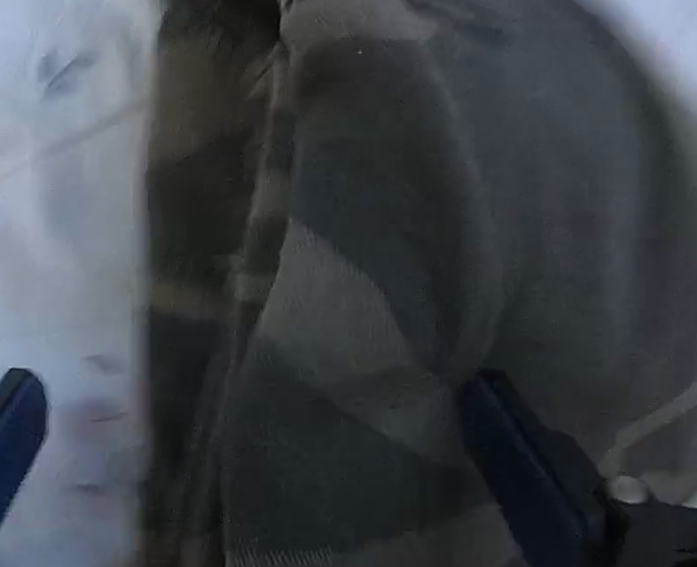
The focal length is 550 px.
How much further from the camera does the point at column 499, row 81 appear to be than the point at column 519, row 404? Answer: ~26 millimeters.
How far is the point at column 499, row 81 away from the point at column 188, row 213? Answer: ~84 millimeters.
Compare the point at column 365, row 14 with the point at column 188, row 213: which one is closer to the camera? Answer: The point at column 365, row 14.
From the camera, how far is the point at column 297, row 554? Answer: ~98 millimeters.
Distance of the point at column 160, row 326 from the lens? Answer: ~129 millimeters.
